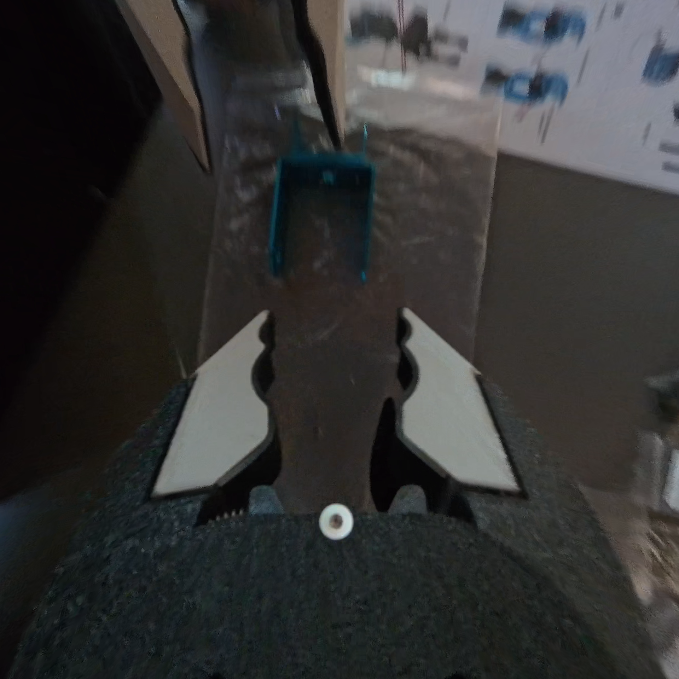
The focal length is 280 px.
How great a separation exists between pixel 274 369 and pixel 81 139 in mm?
186

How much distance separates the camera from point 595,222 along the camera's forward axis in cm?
17.8

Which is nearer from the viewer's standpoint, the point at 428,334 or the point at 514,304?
the point at 428,334

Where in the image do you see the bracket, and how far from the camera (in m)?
(323,170), 0.172 m

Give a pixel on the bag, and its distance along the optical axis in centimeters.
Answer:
(422, 257), 18.4 centimeters

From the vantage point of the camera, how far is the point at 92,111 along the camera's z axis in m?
0.177

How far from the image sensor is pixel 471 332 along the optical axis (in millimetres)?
181

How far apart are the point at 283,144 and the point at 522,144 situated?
0.155m

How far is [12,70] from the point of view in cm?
14.6

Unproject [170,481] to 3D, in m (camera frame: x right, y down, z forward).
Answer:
(-0.037, 0.031, 0.062)

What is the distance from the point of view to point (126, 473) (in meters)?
0.064

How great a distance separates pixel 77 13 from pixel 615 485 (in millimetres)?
416

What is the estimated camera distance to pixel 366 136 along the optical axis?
0.613 feet

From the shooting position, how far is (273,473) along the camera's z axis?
0.075 m

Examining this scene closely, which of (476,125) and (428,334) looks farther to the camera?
(476,125)

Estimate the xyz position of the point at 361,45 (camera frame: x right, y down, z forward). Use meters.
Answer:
(0.015, -0.194, 0.188)

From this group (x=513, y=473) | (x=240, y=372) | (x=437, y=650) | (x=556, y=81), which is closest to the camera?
(x=437, y=650)

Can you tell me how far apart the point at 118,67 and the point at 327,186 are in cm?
15.2

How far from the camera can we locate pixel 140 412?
190 mm
